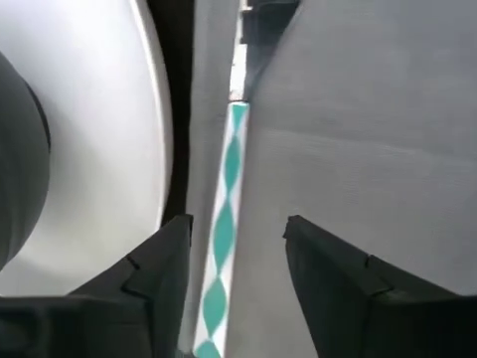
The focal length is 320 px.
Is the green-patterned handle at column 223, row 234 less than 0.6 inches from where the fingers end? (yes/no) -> no
